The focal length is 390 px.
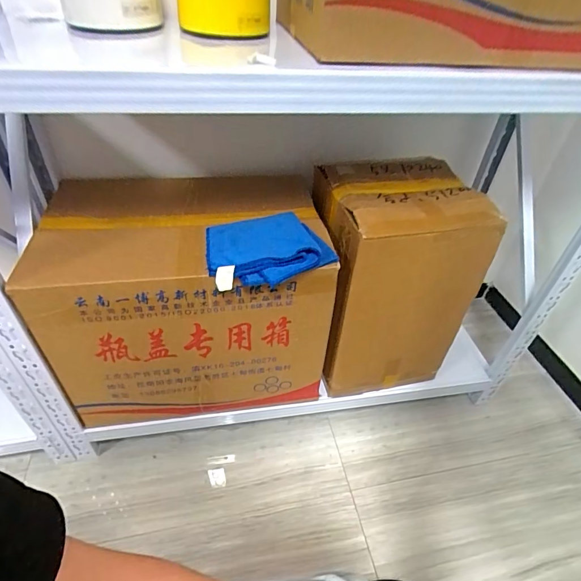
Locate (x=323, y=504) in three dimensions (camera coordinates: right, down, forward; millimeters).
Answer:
(81, 533, 977)

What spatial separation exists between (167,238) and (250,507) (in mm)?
683

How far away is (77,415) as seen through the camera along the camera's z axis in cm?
91.7

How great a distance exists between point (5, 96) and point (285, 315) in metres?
0.55

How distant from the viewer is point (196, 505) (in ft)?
3.19

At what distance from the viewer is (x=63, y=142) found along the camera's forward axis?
0.93m

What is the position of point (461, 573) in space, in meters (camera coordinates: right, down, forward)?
(0.389, 0.645, 0.892)

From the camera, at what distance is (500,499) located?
3.352ft

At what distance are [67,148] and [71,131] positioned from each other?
0.06 metres

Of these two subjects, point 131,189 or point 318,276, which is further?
point 131,189

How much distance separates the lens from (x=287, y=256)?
2.315 feet

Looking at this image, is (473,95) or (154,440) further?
(154,440)

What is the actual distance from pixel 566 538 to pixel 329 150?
1.09 m

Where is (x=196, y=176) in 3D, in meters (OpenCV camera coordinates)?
(-0.241, -0.293, 1.007)

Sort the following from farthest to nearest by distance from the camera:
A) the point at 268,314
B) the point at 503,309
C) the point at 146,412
the point at 503,309 → the point at 146,412 → the point at 268,314

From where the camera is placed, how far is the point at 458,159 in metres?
1.10

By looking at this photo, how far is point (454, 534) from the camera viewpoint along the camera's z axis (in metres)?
0.96

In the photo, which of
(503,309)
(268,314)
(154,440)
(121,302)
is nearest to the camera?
(121,302)

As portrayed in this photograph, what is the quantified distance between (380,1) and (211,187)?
60.6 centimetres

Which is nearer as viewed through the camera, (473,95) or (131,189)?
(473,95)

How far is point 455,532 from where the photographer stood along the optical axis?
0.96 meters

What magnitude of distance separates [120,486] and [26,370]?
0.41 m

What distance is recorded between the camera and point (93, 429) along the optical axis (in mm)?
961
